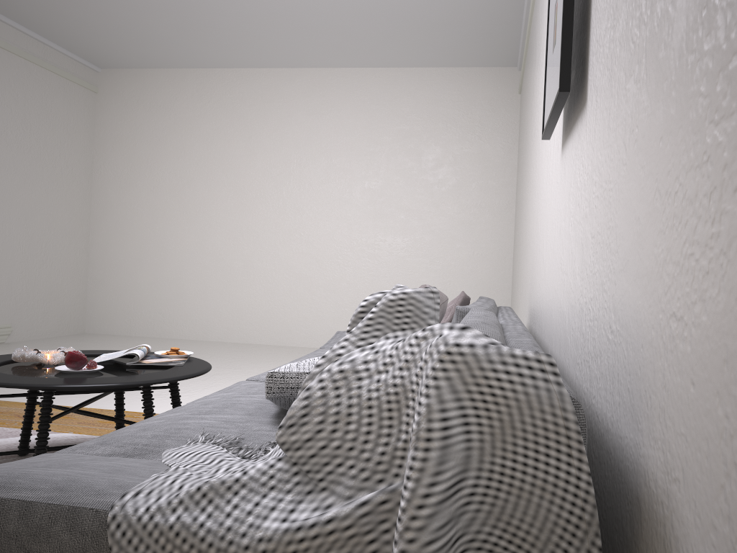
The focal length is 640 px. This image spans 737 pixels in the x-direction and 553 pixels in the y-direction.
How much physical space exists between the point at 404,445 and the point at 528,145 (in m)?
4.02

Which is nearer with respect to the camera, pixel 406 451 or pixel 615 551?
pixel 406 451

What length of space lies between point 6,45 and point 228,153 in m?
2.38

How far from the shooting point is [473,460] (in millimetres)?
849

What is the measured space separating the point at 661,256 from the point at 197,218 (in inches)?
286

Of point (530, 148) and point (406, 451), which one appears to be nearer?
point (406, 451)

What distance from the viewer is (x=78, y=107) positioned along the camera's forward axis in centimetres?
743

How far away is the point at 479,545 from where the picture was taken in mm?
851

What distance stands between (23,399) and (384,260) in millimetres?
4044

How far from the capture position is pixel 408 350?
0.95m

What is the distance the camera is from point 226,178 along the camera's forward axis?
749cm

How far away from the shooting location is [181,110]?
24.9 feet

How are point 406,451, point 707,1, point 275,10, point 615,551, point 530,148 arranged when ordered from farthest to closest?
point 275,10 → point 530,148 → point 615,551 → point 406,451 → point 707,1

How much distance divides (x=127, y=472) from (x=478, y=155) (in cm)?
633

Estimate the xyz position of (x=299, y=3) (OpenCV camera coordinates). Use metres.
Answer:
(-0.83, -2.40, 5.59)

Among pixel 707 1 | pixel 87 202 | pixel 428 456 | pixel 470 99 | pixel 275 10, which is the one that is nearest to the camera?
pixel 707 1

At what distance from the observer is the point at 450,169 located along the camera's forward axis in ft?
23.3

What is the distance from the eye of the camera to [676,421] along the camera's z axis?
729 mm

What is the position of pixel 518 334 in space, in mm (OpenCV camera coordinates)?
(347, 160, 1778)

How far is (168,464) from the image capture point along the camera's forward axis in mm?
1232

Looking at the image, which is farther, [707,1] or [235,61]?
[235,61]

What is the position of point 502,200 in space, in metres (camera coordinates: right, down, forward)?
(1.19, -0.84, 7.00)

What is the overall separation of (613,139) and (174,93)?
24.0 feet
